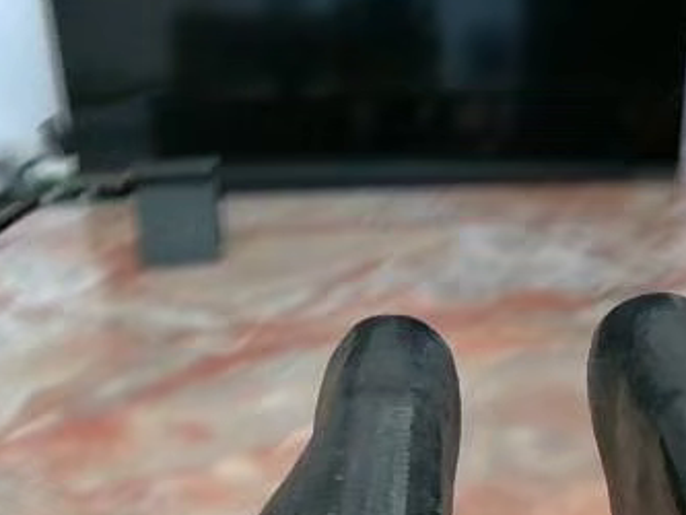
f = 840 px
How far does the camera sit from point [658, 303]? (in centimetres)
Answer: 9.6
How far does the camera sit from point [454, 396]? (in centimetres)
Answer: 9.1
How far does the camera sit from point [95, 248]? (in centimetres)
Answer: 76.2
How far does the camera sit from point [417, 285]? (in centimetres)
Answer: 61.8
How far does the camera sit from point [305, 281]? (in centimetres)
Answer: 64.3
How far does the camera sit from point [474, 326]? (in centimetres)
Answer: 53.7
